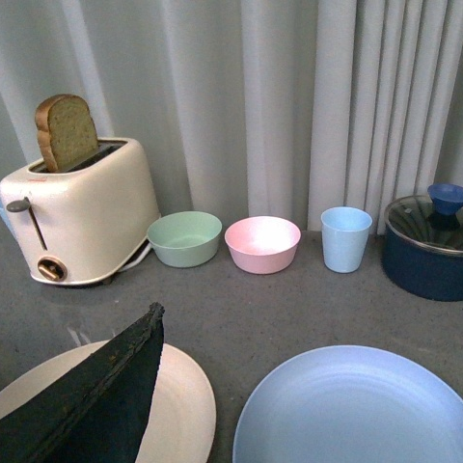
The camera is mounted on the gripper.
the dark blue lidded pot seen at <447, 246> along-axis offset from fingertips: 344 mm
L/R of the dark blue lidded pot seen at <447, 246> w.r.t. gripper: Right
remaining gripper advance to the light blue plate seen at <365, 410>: 167 mm
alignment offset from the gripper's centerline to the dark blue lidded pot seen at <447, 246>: Right 195 mm; down 188 mm
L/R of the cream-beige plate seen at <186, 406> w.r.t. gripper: Left
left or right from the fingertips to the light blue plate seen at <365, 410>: Right
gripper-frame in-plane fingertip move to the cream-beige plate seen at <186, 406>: Left 107 mm; down 259 mm
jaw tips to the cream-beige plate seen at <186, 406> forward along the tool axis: 162 mm
